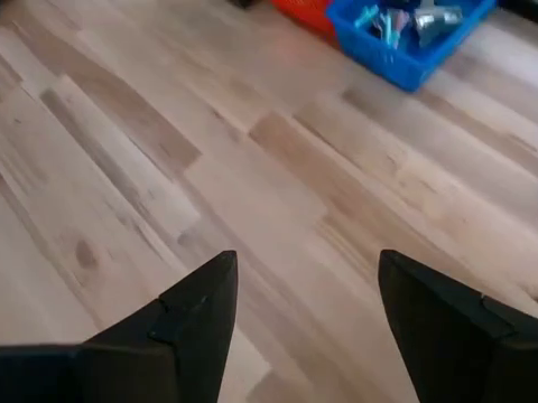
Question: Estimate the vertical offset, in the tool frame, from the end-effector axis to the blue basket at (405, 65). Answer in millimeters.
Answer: up by 56 millimeters

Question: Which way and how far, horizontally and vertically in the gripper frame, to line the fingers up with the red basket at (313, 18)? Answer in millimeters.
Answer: right by 24 millimeters and up by 102 millimeters

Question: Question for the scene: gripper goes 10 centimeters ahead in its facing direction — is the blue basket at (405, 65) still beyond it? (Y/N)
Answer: Y

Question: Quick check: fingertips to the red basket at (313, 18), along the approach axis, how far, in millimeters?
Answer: 325 millimeters

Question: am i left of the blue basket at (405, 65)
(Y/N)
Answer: Y

